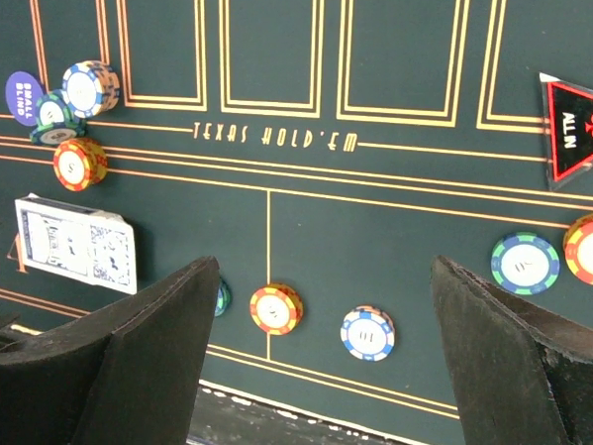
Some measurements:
**Question:** The red triangle @ [591, 129]: nearer than 40 centimetres to the end effector's fingertips? Answer yes or no.
**Answer:** yes

